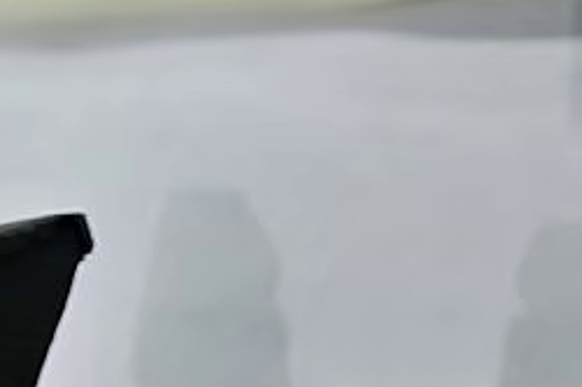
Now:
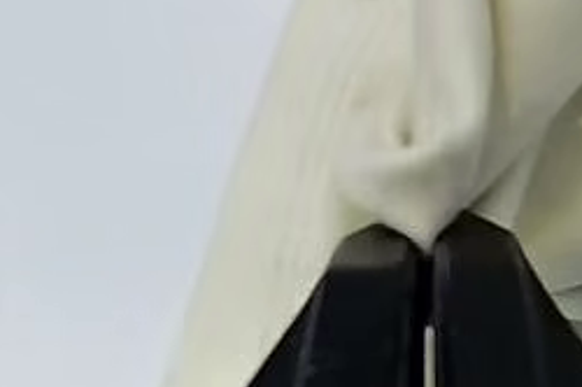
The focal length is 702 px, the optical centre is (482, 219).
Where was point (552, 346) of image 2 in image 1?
on the gripper
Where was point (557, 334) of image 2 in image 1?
on the gripper
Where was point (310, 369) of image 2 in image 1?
on the gripper
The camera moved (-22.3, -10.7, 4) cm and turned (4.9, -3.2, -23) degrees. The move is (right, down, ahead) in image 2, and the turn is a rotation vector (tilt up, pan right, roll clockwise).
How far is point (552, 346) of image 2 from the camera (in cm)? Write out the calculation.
Same point in image 1: it moves with the camera, so can't triangulate
Depth ≈ 6.8 cm
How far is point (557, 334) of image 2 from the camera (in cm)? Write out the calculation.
Same point in image 1: it moves with the camera, so can't triangulate
Depth ≈ 6.9 cm
